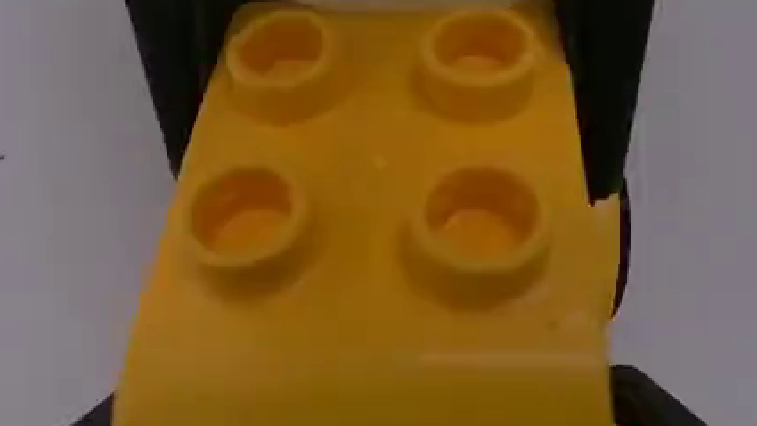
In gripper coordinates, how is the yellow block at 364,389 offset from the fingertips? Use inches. left 0.1, up 1.4, back 1.3
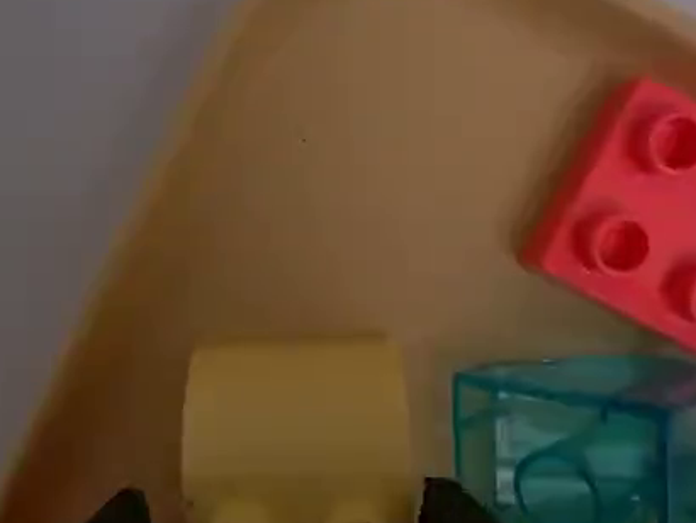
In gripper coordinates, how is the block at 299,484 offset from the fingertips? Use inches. right 0.0, up 0.6, back 0.4
